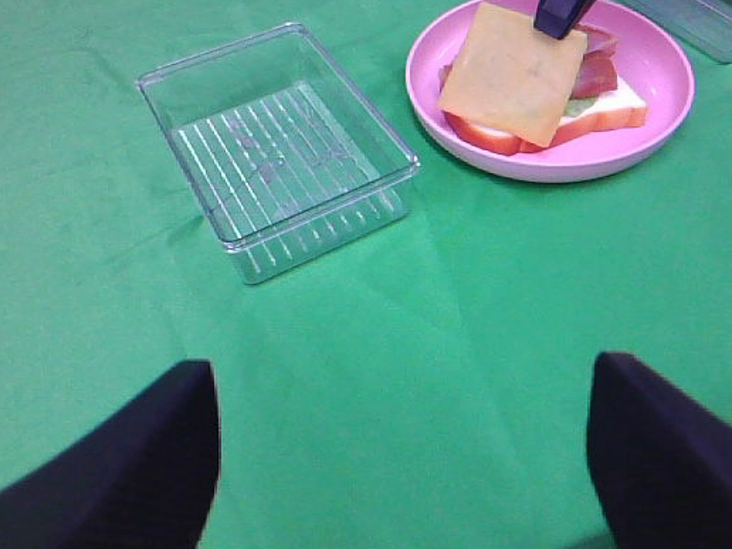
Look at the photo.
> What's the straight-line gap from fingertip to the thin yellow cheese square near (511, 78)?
approximately 41.3cm
